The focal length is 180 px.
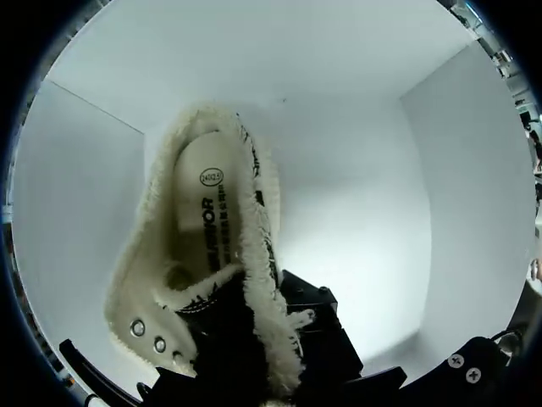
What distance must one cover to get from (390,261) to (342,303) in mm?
63

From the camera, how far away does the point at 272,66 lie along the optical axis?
0.099 metres

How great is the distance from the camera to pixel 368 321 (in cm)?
14.6

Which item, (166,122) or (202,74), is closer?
(202,74)

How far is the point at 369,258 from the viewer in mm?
145

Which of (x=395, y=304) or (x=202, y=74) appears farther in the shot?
(x=395, y=304)

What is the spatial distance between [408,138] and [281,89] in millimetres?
146

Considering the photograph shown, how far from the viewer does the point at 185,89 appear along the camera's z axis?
9.9cm

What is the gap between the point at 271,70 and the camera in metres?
0.103

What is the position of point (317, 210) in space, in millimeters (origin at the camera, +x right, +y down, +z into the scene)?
(32, 2, 141)

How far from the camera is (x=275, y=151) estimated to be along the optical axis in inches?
5.46

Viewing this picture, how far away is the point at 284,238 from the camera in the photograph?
140 mm

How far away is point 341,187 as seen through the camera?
143 mm

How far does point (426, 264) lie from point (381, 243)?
87mm

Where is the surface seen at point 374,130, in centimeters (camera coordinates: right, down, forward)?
(9.6, -7.7, 14.5)

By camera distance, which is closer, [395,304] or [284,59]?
[284,59]

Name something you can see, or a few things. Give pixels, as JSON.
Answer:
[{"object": "pale insole", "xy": [196, 225]}]

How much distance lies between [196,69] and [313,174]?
12.0 centimetres
